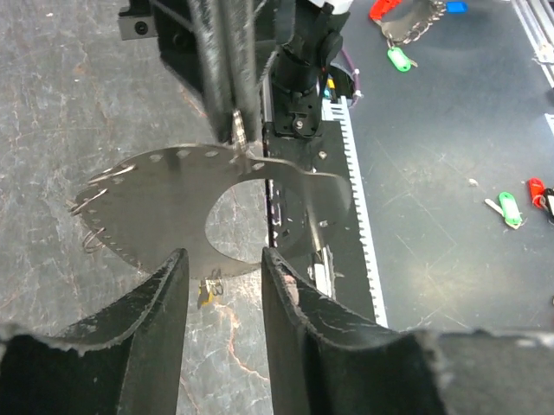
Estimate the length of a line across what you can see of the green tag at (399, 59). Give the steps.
Physical size ~ 4.9 cm
Edge pixels: (390, 48), (408, 70)
Apparent size = sqrt((408 - 390)**2 + (70 - 48)**2) = 28 px
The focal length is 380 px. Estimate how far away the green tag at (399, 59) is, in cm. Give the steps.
Distance = focal length * physical size / apparent size = 380 * 4.9 / 28 = 66.5 cm
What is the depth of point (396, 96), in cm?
58.4
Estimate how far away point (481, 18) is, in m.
0.693
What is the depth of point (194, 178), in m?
0.130
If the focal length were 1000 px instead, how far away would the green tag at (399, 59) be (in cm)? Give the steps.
Distance = focal length * physical size / apparent size = 1000 * 4.9 / 28 = 175.0 cm
